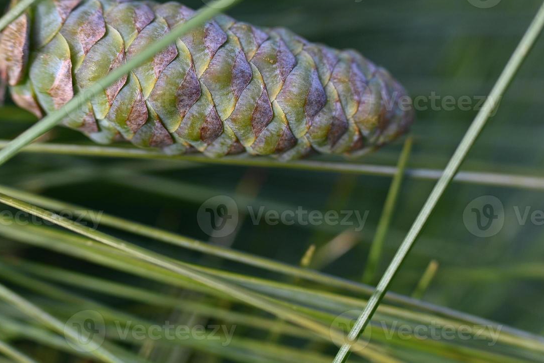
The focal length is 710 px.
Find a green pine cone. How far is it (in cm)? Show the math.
Position in the image: (198, 79)
Opposite edges: (1, 44), (411, 118)
Size in pixels = √((411 − 1)² + (118 − 44)²) = 417 px
Real size ≈ 4.4 cm
Distance from the camera = focal length × real size ÷ size in pixels = 710 × 4.4 ÷ 417 = 7.5 cm
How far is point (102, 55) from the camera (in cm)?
7.3
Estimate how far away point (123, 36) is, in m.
0.073
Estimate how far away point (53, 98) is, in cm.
7.5
